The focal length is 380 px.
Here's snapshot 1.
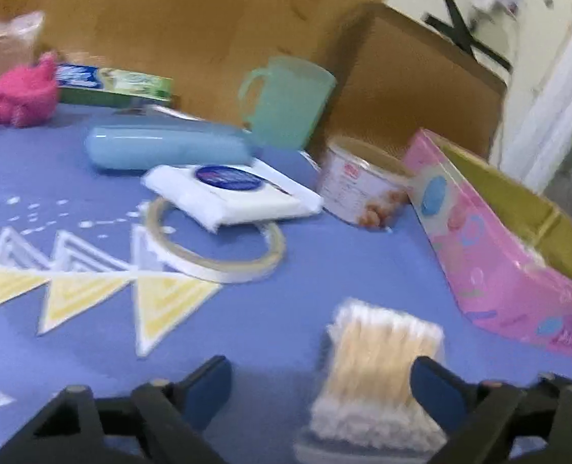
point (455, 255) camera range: 29.3cm
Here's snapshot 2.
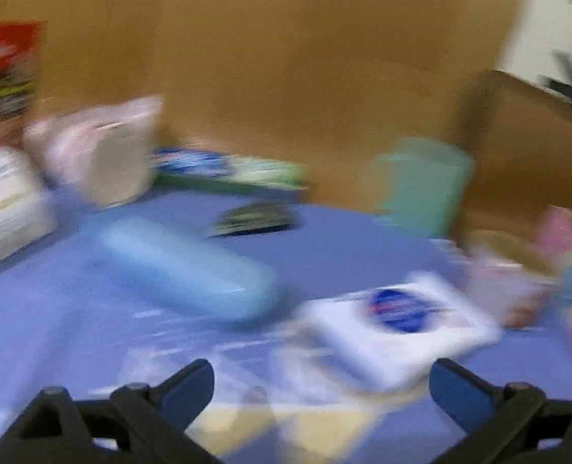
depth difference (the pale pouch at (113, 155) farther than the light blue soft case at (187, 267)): 10.5cm
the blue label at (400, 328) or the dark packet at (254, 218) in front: the blue label
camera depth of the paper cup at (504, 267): 24.6cm
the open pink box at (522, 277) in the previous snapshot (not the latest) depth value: 23.4cm
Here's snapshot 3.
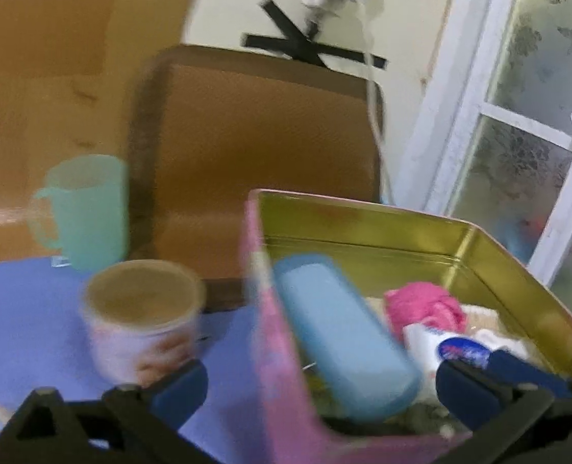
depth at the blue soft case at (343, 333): 22.7cm
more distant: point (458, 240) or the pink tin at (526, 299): point (458, 240)
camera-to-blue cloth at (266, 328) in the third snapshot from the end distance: 18.1cm
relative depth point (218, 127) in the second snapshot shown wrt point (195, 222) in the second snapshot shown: 12.2cm
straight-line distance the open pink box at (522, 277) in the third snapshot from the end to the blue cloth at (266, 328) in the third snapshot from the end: 18.8cm
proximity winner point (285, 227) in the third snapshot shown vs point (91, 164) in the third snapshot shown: point (91, 164) in the third snapshot shown
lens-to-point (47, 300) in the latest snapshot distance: 28.5cm
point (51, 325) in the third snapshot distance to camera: 25.8cm
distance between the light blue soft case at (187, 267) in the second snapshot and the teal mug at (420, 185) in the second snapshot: 27.7cm
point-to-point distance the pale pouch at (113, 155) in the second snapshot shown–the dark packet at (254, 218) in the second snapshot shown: 14.7cm
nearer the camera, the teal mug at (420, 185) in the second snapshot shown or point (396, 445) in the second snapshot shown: point (396, 445) in the second snapshot shown
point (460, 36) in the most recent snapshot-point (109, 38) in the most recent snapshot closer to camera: point (109, 38) in the most recent snapshot
